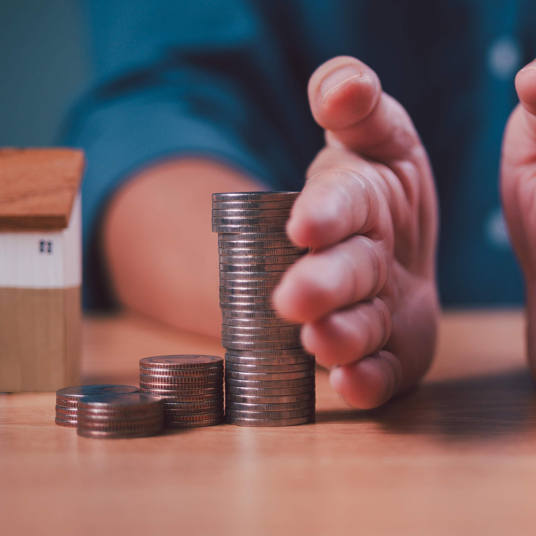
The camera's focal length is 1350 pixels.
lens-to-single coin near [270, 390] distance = 364 mm
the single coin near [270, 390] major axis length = 24 mm
